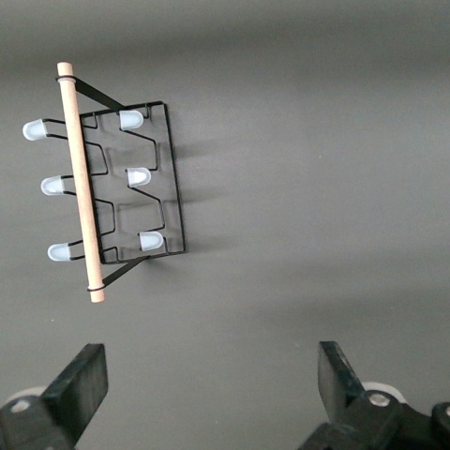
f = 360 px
Q: lateral offset of the wooden rod at column 66, row 69 from the end effector's fingertips. In cm, please. Answer in JSON. Count right as positive.
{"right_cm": -16.2}
How much more must the gripper move forward for its fingers to be level with the wooden rod at column 66, row 69? In cm, please. Answer in JSON.
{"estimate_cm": 21.9}
how far up or down should you move the gripper, in its own frame, to line up on the wooden rod at column 66, row 69? In cm, please. Answer in JSON. Count up as positive.
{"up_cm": 20.5}
